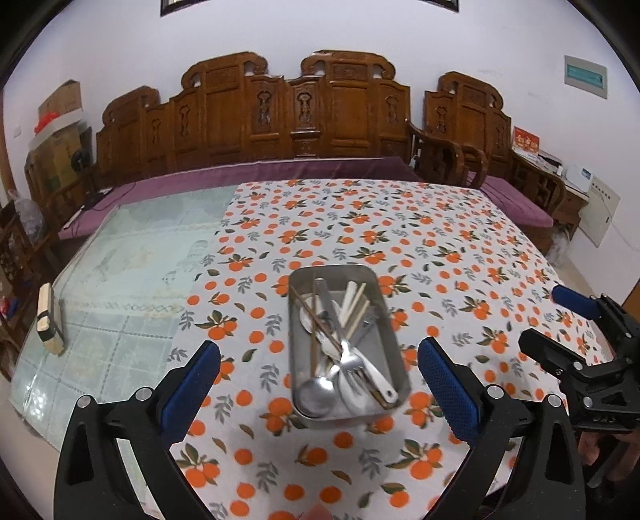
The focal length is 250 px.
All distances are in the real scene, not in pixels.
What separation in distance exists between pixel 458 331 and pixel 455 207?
451 mm

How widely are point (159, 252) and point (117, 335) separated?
0.225m

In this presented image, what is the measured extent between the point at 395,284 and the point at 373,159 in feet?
3.446

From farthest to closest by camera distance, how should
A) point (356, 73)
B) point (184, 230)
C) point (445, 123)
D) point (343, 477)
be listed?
point (445, 123), point (356, 73), point (184, 230), point (343, 477)

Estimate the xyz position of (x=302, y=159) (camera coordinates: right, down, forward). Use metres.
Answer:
(-0.093, -0.604, 1.214)

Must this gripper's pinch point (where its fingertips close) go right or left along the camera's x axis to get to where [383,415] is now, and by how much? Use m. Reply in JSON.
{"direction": "right", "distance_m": 0.066}

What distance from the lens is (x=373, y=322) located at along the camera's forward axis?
0.341 meters

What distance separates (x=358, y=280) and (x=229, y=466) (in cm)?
30.6

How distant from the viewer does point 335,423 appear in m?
0.239

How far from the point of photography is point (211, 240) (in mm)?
495

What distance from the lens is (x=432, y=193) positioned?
2.259 feet

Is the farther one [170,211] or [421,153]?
[421,153]

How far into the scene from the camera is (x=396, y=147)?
1225mm

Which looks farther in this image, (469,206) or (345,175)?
(345,175)

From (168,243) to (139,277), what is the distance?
118 mm

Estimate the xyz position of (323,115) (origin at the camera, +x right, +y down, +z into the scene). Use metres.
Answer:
(0.023, -0.850, 1.141)

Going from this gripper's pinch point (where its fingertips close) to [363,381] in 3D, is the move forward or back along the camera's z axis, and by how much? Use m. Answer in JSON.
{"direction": "forward", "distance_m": 0.128}

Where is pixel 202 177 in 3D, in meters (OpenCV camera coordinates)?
(-0.602, -0.488, 1.098)

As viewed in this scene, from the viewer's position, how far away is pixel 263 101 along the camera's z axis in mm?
1085

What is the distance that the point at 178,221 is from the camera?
564 mm

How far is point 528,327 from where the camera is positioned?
31.7 cm

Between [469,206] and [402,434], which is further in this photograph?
[469,206]

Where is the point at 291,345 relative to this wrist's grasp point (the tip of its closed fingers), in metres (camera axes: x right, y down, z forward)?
(-0.034, 0.054, 0.155)

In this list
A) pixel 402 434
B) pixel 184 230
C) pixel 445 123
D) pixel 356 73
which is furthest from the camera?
pixel 445 123

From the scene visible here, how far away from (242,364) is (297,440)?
0.397ft

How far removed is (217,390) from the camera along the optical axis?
26.2 cm

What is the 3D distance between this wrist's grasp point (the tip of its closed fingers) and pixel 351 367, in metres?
0.162
